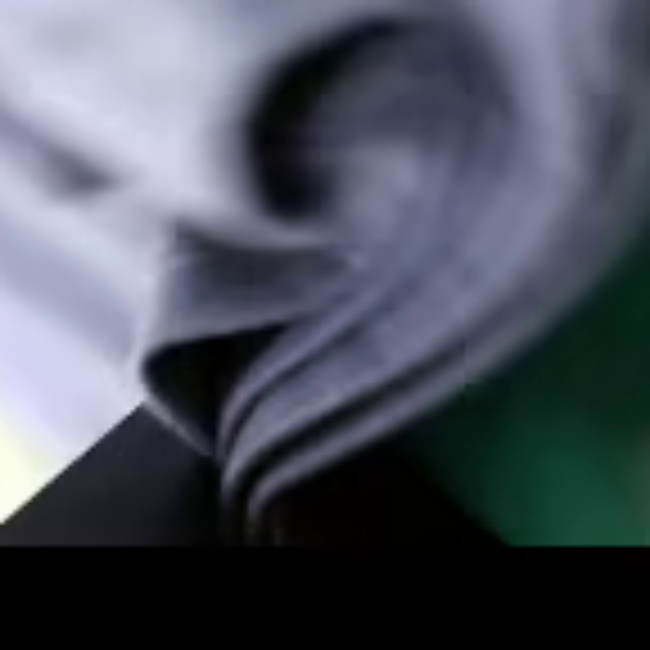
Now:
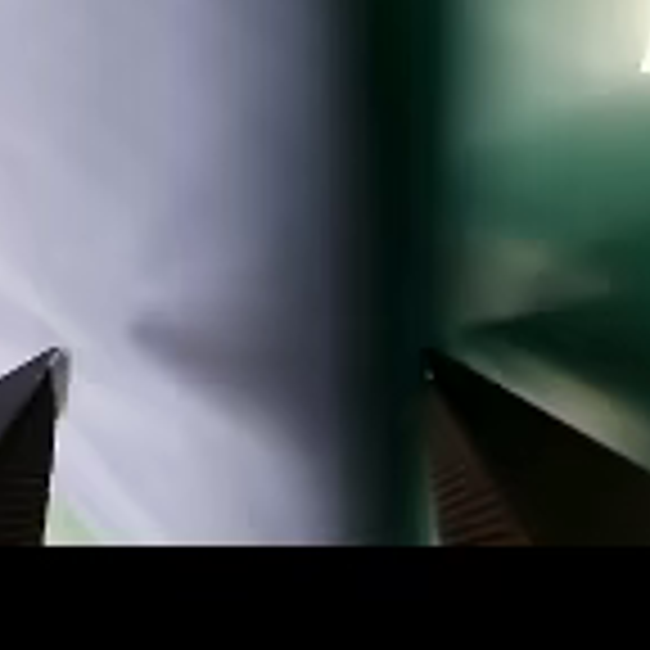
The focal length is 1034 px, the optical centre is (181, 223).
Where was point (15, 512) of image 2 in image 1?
on the gripper
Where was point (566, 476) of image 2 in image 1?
on the gripper
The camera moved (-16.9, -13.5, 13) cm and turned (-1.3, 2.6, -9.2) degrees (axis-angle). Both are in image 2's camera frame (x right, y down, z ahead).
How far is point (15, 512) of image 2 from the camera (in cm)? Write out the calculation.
In image 1: it moves with the camera, so can't triangulate
Depth ≈ 14.5 cm
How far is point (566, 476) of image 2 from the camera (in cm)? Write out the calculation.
In image 1: it moves with the camera, so can't triangulate
Depth ≈ 12.4 cm
